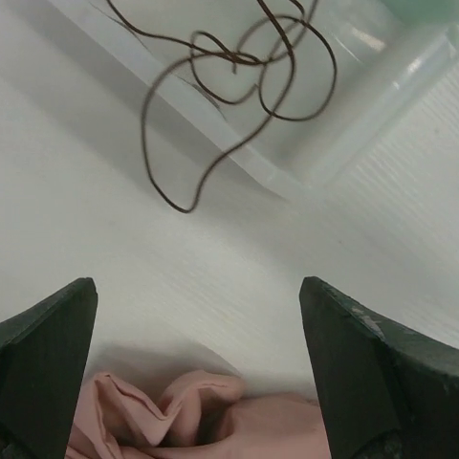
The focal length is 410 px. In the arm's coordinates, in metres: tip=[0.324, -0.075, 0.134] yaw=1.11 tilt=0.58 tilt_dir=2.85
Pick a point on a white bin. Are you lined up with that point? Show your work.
White bin: pixel (400, 40)
Going straight down, the gripper lands at: (219, 199)
Offset right in the image ≈ 0.101 m
Offset up in the image ≈ 0.094 m
Image right, in the arm's axes = (cos(yaw), sin(yaw)) = (cos(1.11), sin(1.11)) = (0.445, 0.896)
Image up, in the arm's axes = (-sin(yaw), cos(yaw)) = (-0.896, 0.445)
Move = offset right × image right + offset up × image up = 0.101 × (0.445, 0.896) + 0.094 × (-0.896, 0.445) = (-0.039, 0.132) m
Goal = tip + move = (0.324, -0.075) + (-0.039, 0.132) = (0.285, 0.057) m
Distance to move = √((-0.039)² + 0.132²) = 0.138 m
Lined up (within 0.02 m)? 0.138 ≥ 0.02, so no
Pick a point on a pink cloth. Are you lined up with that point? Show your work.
Pink cloth: pixel (203, 423)
Going straight down, the gripper lands at: (219, 199)
Offset right in the image ≈ -0.009 m
Offset up in the image ≈ -0.166 m
Image right, in the arm's axes = (cos(yaw), sin(yaw)) = (cos(1.11), sin(1.11)) = (0.445, 0.896)
Image up, in the arm's axes = (-sin(yaw), cos(yaw)) = (-0.896, 0.445)
Move = offset right × image right + offset up × image up = -0.009 × (0.445, 0.896) + (-0.166) × (-0.896, 0.445) = (0.145, -0.082) m
Goal = tip + move = (0.324, -0.075) + (0.145, -0.082) = (0.469, -0.157) m
Distance to move = √(0.145² + (-0.082)²) = 0.167 m
Lined up (within 0.02 m)? 0.167 ≥ 0.02, so no
